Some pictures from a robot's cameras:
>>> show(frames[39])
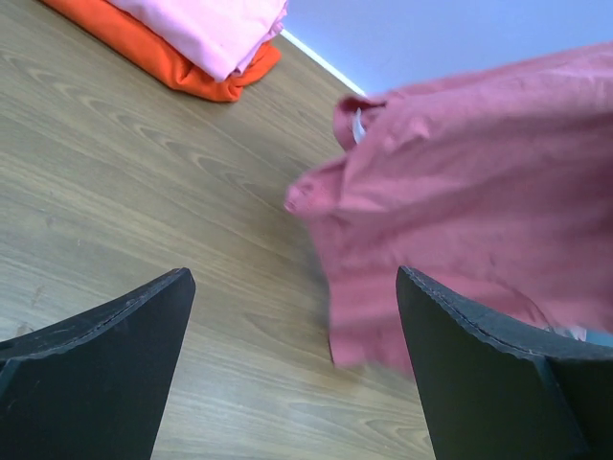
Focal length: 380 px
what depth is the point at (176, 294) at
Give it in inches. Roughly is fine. 5
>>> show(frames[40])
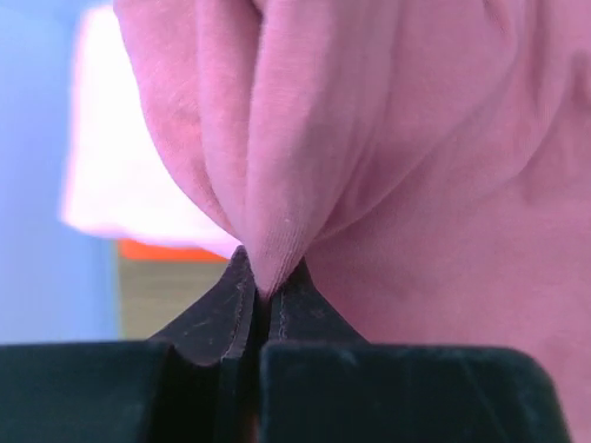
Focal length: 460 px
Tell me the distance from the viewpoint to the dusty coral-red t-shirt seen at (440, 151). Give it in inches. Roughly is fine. 7
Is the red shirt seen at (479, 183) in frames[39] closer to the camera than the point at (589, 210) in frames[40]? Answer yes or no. no
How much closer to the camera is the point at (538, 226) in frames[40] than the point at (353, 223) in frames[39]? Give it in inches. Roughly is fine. 5
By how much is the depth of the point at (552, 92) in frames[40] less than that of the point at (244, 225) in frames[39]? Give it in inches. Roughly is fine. 8
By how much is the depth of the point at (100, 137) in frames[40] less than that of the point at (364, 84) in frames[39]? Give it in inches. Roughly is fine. 11
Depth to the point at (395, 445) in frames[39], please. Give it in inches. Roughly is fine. 16
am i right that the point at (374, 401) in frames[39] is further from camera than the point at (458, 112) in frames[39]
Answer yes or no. yes
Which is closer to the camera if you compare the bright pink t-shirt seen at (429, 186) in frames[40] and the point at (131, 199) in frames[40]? bright pink t-shirt seen at (429, 186) in frames[40]
